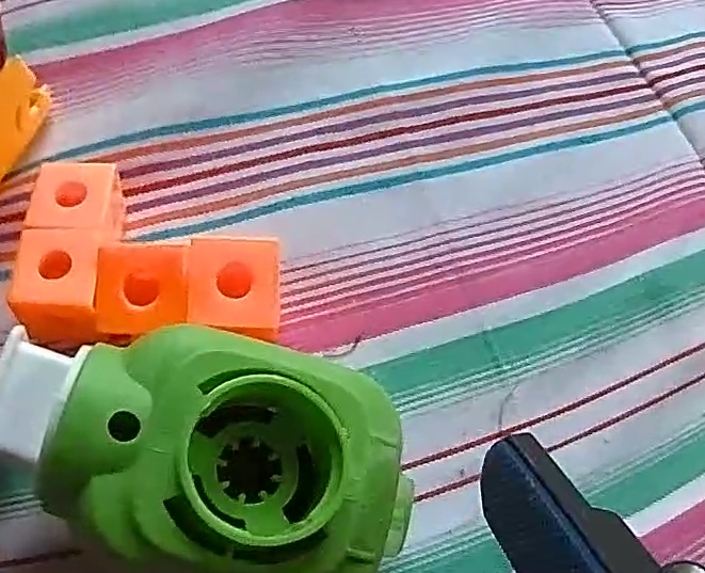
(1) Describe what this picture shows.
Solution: A green plastic object with a round opening and a white end lies beside orange cubes with holes on a striped cloth, with a yellow piece at the left edge and a dark gripper finger at the lower right.
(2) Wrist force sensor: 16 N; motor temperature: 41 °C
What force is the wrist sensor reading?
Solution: 16 N
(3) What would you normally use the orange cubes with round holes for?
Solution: They are normally used as toy blocks for joining together and building shapes.
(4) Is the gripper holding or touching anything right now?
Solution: No object can be seen in the gripper's grasp, and the dark finger in view is clear of the objects.
(5) Not the pixel distance, the real one: how far is the point at (28, 401) from point (92, 284)?
Solution: Approx. 3.5 centimetres
